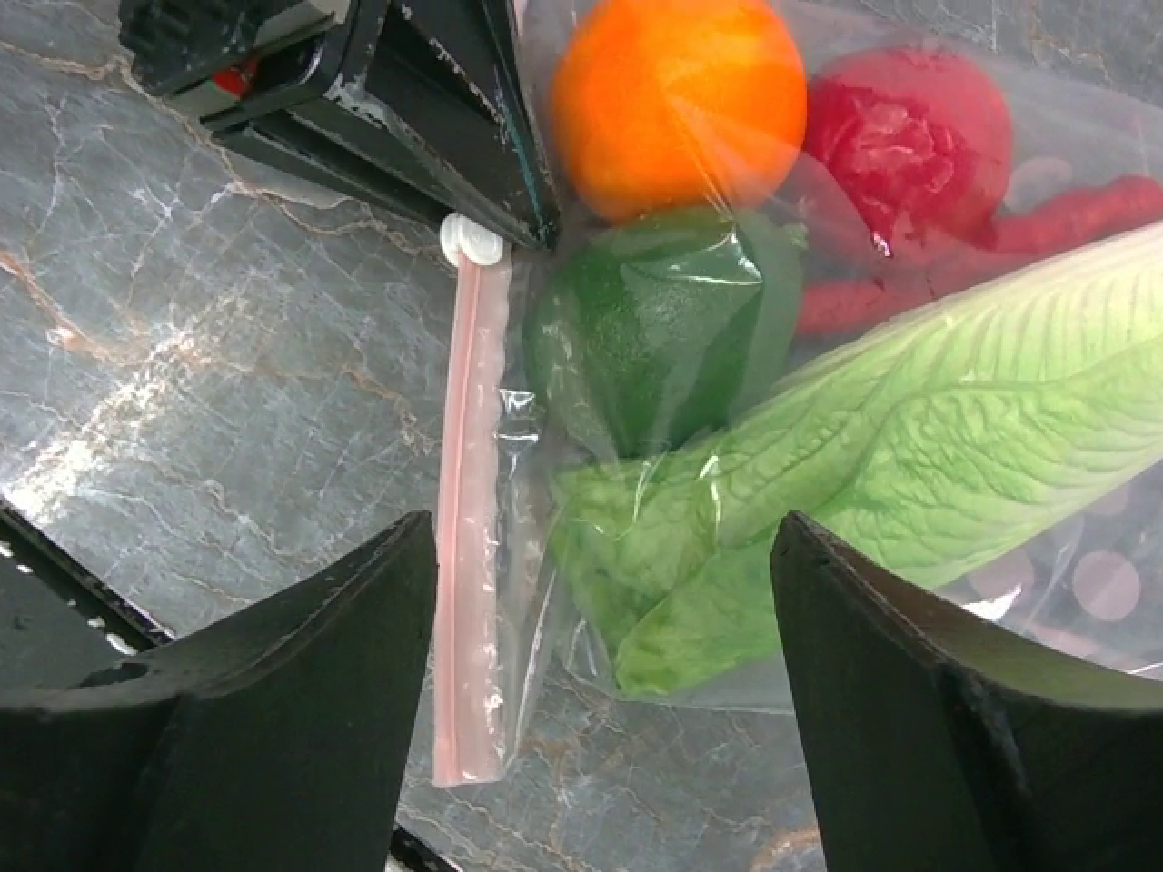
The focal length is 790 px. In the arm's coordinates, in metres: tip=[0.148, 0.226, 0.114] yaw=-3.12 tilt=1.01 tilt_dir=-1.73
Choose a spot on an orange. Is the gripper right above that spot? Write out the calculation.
Orange: at (676, 77)
Going straight down, the gripper lands at: (513, 522)
Gap right in the picture ≈ 0.027 m
Gap up in the picture ≈ 0.115 m
Picture right, in the arm's axes = (cos(yaw), sin(yaw)) = (cos(-3.12), sin(-3.12)) = (-1.000, -0.022)
Picture up, in the arm's axes = (-sin(yaw), cos(yaw)) = (0.022, -1.000)
Move = gap right × picture right + gap up × picture up = 0.027 × (-1.000, -0.022) + 0.115 × (0.022, -1.000) = (-0.024, -0.116) m
Goal = tip + move = (0.148, 0.226) + (-0.024, -0.116) = (0.124, 0.110) m
Distance to move = √((-0.024)² + (-0.116)²) = 0.118 m
Lined up (within 0.02 m)? 0.118 ≥ 0.02, so no
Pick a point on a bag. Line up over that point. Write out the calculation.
Bag: at (929, 307)
Going straight down, the gripper lands at: (513, 522)
Gap right in the picture ≈ 0.109 m
Gap up in the picture ≈ 0.064 m
Picture right, in the arm's axes = (cos(yaw), sin(yaw)) = (cos(-3.12), sin(-3.12)) = (-1.000, -0.022)
Picture up, in the arm's axes = (-sin(yaw), cos(yaw)) = (0.022, -1.000)
Move = gap right × picture right + gap up × picture up = 0.109 × (-1.000, -0.022) + 0.064 × (0.022, -1.000) = (-0.108, -0.066) m
Goal = tip + move = (0.148, 0.226) + (-0.108, -0.066) = (0.040, 0.160) m
Distance to move = √((-0.108)² + (-0.066)²) = 0.127 m
Lined up already (within 0.02 m)? 0.127 ≥ 0.02, so no
